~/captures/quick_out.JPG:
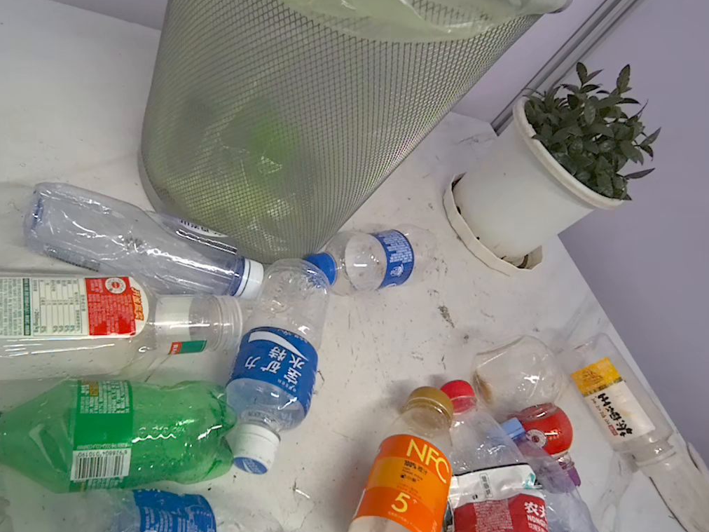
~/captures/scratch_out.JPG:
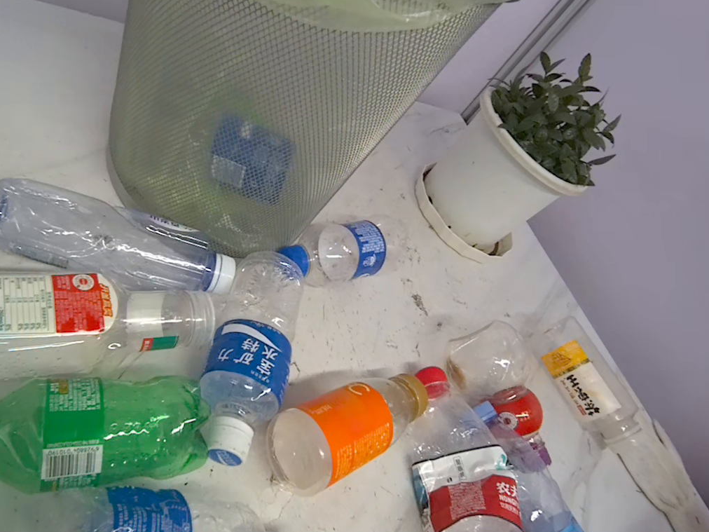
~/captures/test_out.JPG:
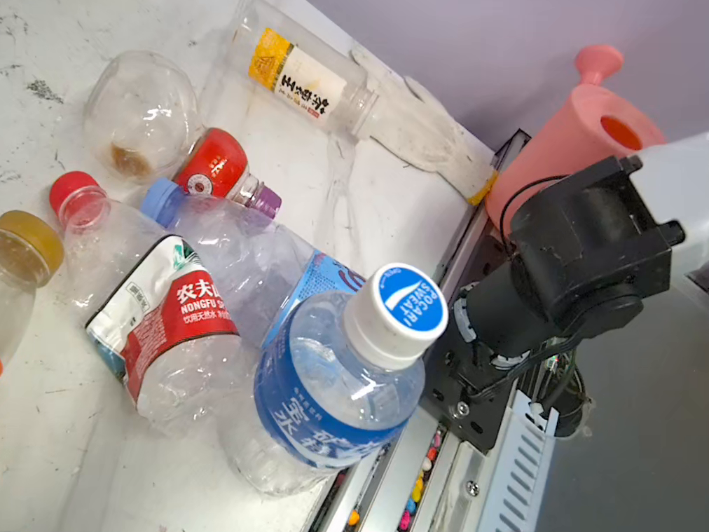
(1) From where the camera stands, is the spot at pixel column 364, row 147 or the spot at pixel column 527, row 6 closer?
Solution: the spot at pixel column 364, row 147
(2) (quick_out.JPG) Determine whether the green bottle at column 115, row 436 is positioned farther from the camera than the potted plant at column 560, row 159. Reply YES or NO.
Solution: NO
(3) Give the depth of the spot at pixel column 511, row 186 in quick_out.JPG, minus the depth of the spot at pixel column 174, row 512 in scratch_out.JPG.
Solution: 15.2 inches
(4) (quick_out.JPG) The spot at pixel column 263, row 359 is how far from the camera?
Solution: 13.0 inches
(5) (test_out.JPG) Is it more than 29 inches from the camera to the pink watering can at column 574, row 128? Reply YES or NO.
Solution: NO
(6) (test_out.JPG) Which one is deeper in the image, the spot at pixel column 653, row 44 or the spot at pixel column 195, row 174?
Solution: the spot at pixel column 653, row 44
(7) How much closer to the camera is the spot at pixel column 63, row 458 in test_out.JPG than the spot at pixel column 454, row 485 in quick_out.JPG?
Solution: 8.0 inches
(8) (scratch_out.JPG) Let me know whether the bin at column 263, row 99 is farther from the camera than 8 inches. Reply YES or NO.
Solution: YES
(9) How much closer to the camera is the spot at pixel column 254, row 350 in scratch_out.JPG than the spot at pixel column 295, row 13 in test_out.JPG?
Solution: 9.1 inches
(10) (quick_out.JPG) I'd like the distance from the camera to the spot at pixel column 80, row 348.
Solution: 10.1 inches
